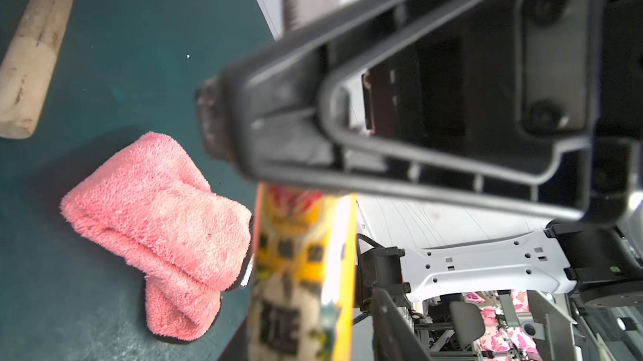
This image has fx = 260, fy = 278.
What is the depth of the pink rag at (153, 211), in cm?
19.2
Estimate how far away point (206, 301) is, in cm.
20.5
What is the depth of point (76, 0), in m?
0.223
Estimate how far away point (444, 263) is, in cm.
36.1
